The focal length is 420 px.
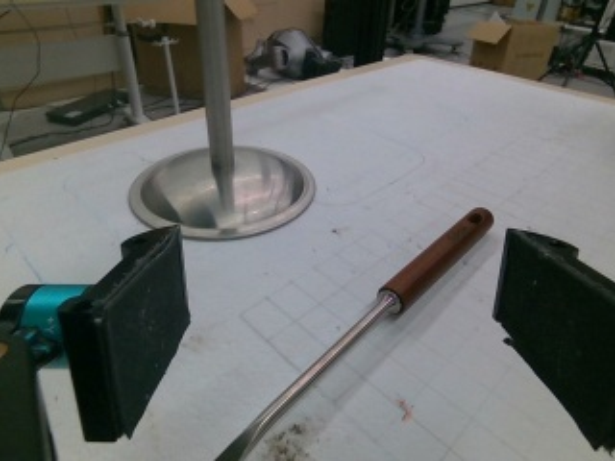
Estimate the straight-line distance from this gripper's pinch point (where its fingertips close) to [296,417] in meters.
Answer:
0.10

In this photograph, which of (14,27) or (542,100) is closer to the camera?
(542,100)

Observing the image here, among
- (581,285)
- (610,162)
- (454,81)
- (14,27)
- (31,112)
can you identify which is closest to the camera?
(581,285)

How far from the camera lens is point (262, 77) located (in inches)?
100.19

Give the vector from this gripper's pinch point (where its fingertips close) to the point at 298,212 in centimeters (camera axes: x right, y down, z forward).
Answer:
(-1.4, -2.1, 20.0)

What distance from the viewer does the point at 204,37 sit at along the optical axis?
27.6cm

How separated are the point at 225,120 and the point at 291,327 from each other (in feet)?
0.55

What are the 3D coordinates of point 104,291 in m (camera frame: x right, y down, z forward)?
(-0.034, 0.010, 0.069)

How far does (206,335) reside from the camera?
0.720 ft

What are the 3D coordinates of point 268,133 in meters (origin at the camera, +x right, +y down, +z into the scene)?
(-0.042, -0.101, 0.436)

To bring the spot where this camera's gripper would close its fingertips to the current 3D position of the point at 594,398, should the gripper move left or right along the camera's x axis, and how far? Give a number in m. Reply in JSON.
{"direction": "right", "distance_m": 0.040}

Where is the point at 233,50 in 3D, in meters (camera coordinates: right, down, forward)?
(-0.405, -0.979, 2.260)

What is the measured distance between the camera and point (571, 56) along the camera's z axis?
2.92 m

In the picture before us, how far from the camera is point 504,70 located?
2640 mm

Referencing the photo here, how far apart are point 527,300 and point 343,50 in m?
3.42

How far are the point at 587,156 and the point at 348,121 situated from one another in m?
0.24

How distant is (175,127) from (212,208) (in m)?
0.18

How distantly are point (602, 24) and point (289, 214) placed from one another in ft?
12.11

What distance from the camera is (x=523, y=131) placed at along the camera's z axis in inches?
18.38

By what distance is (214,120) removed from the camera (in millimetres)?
307

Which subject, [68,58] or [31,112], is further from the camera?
[31,112]

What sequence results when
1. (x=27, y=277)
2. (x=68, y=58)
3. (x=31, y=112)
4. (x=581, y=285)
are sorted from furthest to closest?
(x=31, y=112) > (x=68, y=58) > (x=27, y=277) > (x=581, y=285)

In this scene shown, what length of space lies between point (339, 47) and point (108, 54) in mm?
1915

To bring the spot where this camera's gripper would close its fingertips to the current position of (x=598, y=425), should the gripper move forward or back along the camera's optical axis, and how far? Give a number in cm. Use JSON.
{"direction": "back", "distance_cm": 4.5}

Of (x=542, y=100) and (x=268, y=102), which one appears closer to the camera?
(x=268, y=102)

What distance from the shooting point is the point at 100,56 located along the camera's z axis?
1.72m

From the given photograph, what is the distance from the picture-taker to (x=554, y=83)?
9.381 ft
